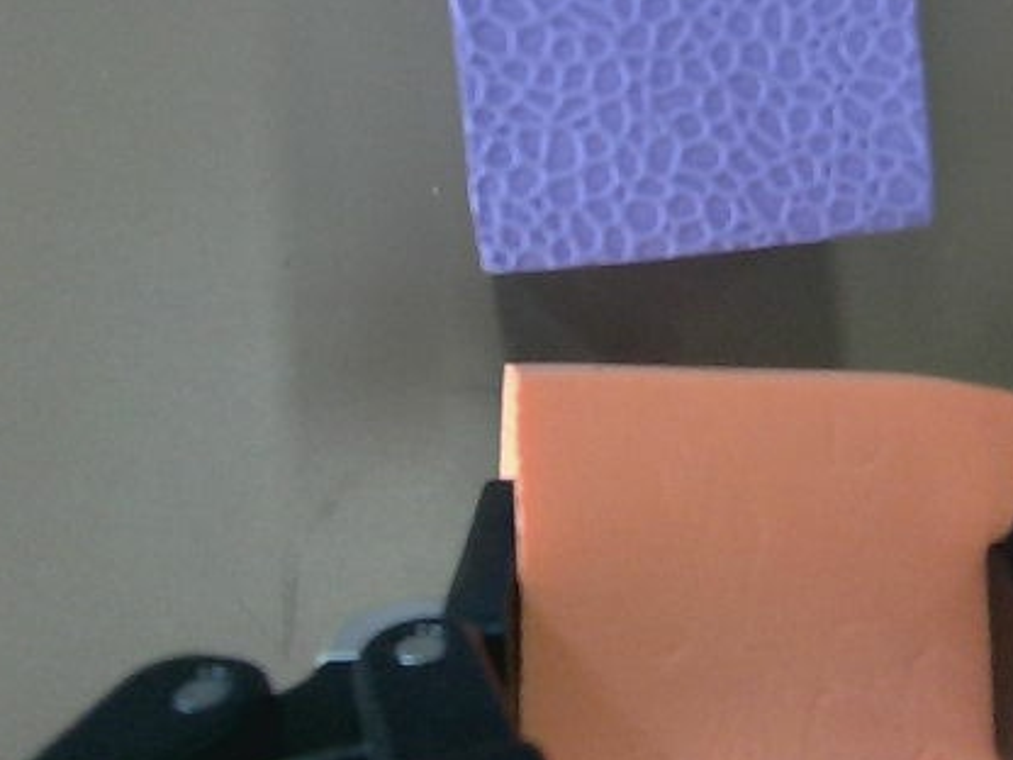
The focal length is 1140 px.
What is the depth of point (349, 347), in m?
0.201
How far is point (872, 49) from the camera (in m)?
0.146
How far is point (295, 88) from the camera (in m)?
0.198
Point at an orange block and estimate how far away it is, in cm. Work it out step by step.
Location: (756, 654)
Endpoints: (522, 605), (985, 618)
Size in pixels = sqrt((985 - 522)^2 + (618 - 605)^2) = 463 px
True size: about 5.3 cm
Depth = focal length * true size / size in pixels = 1140 * 5.3 / 463 = 13.0 cm
